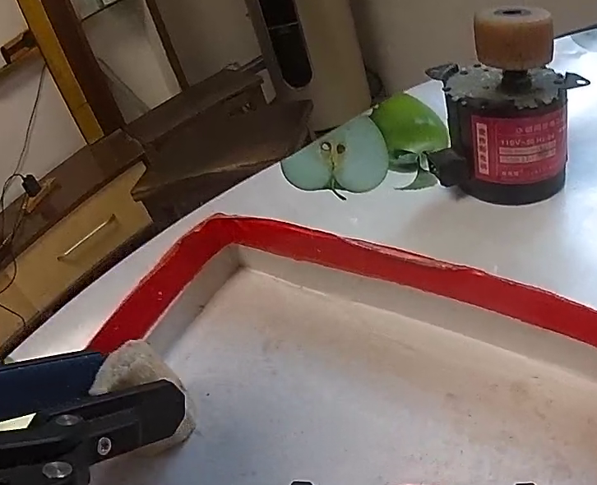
Now find how far the point at column 469, row 150 is from the point at column 69, row 407. Measure in cm. Just the number.
=> 19.2
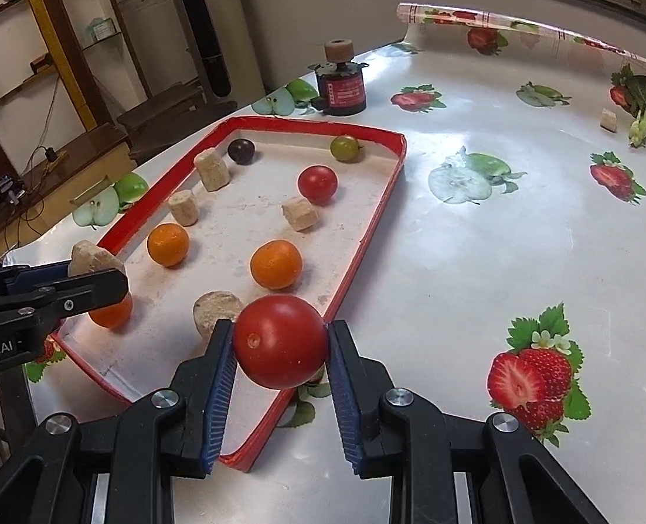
Now find how far the point at column 570, row 100 is from the point at column 374, row 409. Measure in cm. Just the number.
=> 54.2
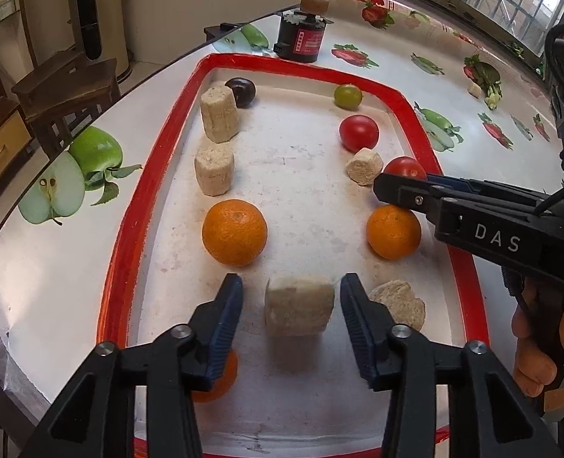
Now find how far the point at column 474, row 200 is from the point at column 352, row 363. Measure in cm. Just the number.
=> 10.5
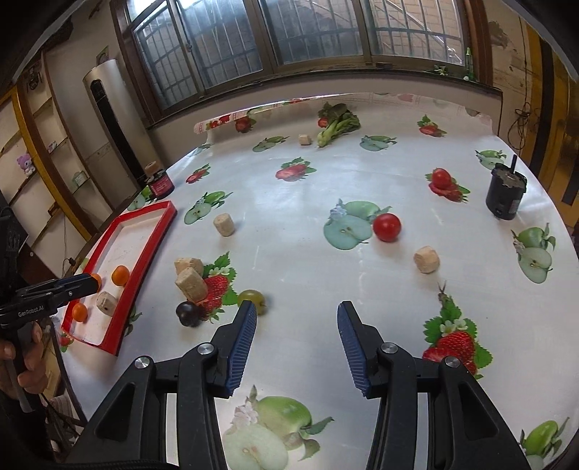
Now find how far the point at column 253, row 136 is from the point at column 475, row 293. Measure in cm. Just the number.
=> 64.4
